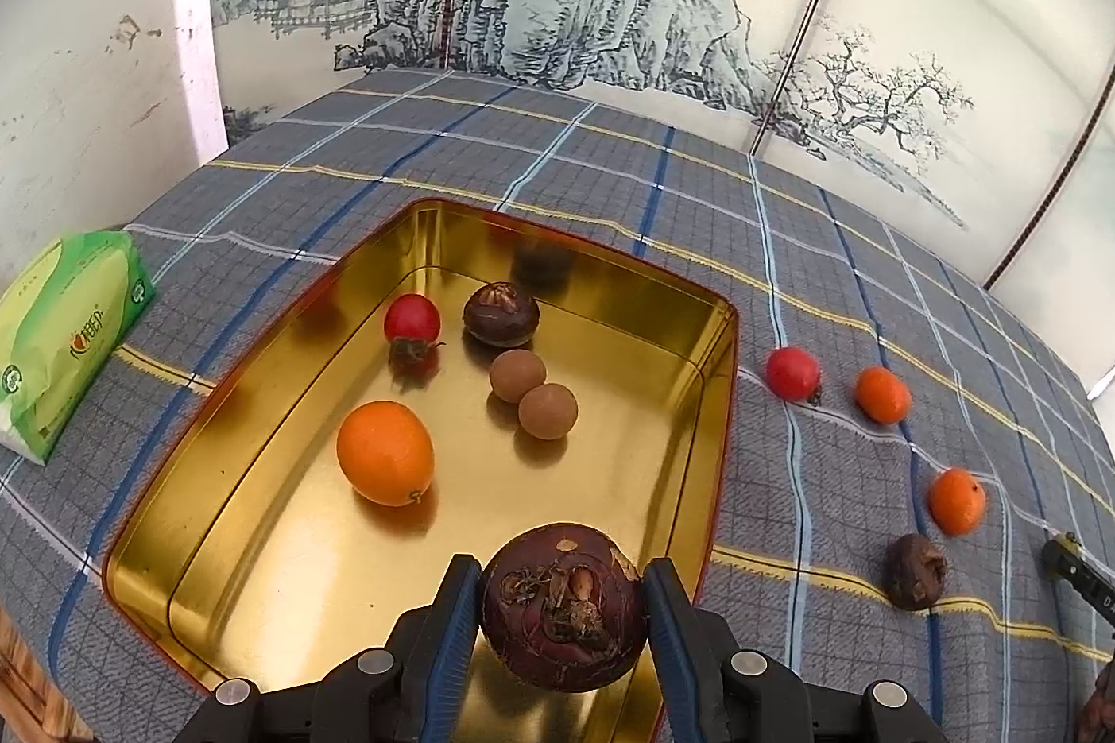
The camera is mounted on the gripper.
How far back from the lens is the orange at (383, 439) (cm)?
About 16.4 centimetres
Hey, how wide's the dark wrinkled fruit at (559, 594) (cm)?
About 3.7 centimetres
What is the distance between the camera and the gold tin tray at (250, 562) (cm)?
About 16.1 centimetres
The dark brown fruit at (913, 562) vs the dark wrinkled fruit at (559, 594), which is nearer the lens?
The dark wrinkled fruit
